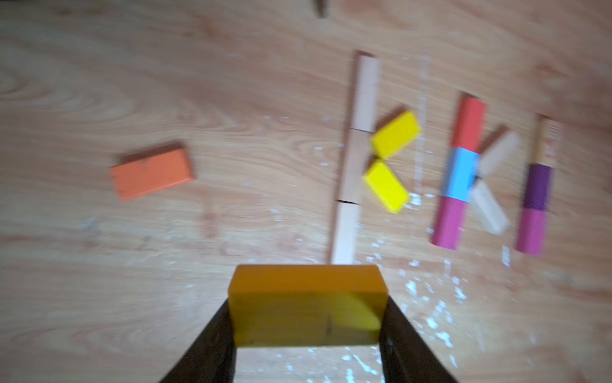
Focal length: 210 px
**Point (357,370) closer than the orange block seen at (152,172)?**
no

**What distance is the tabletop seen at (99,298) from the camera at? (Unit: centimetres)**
roughly 20.1 centimetres

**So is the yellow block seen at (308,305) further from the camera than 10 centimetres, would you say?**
no

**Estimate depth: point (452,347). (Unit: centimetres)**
roughly 30.1 centimetres

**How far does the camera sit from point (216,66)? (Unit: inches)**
roughly 8.5 inches

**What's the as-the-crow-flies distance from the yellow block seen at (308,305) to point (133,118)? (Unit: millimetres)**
roughly 230 millimetres

